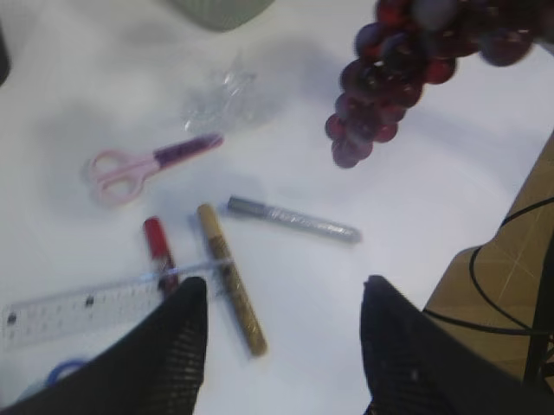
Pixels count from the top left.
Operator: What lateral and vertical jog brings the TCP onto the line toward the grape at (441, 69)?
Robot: Lining the jaws up with the grape at (441, 69) requires a translation of 78mm to the right and 54mm up.
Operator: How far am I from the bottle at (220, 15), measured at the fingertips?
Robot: Right now, the bottle at (220, 15) is 407mm from the gripper tips.
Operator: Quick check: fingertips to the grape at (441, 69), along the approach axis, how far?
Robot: The along-axis distance from the fingertips to the grape at (441, 69) works out to 119mm.
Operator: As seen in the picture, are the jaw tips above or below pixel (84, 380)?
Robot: In the picture, the jaw tips are above pixel (84, 380).
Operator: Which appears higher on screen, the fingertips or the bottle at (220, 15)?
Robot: The bottle at (220, 15) is higher in the shot.
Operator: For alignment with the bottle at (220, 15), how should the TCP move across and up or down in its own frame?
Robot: To center the bottle at (220, 15) on the tool axis, the gripper moves 65mm to the left and 87mm up.
